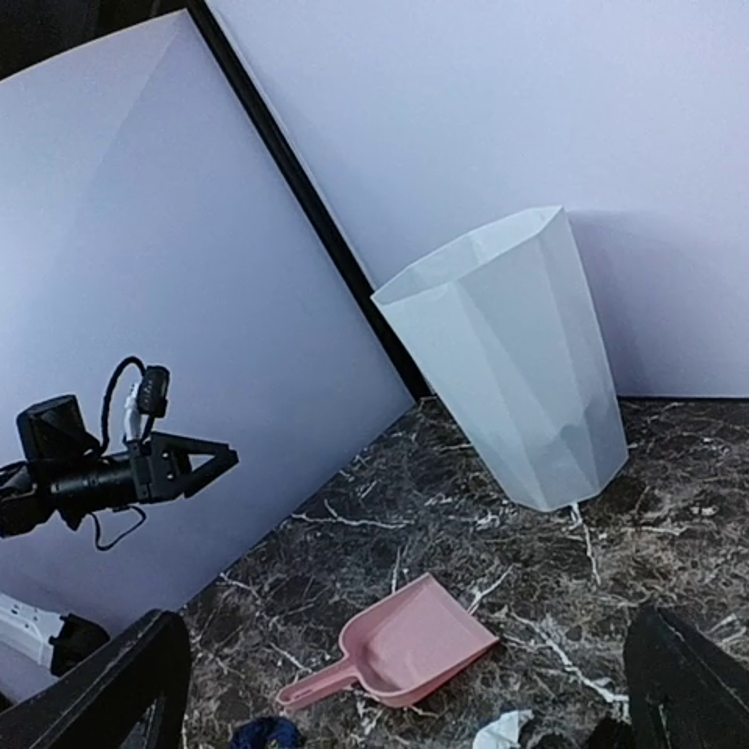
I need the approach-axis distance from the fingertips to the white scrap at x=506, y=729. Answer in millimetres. 131 millimetres
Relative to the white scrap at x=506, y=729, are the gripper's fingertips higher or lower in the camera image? higher
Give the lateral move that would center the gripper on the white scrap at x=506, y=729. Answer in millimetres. 76 millimetres right
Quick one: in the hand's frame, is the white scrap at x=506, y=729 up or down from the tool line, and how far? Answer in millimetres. 303 millimetres down
